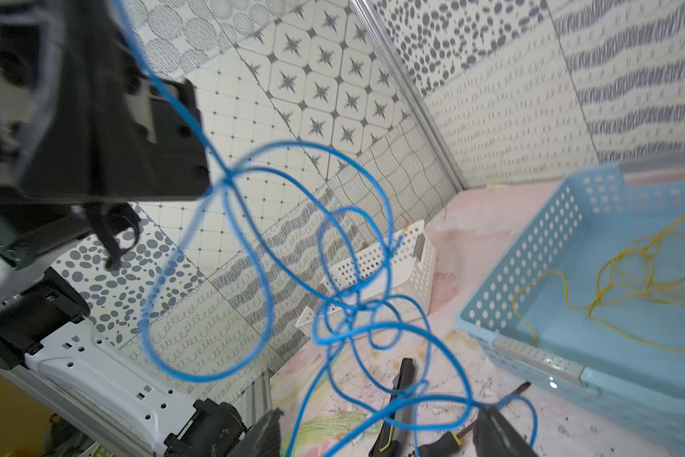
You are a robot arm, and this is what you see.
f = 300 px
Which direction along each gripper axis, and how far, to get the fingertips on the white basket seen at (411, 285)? 5.5 cm right / 17.4 cm down / 35.7 cm forward
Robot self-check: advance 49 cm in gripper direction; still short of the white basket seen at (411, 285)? no
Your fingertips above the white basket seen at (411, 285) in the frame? no
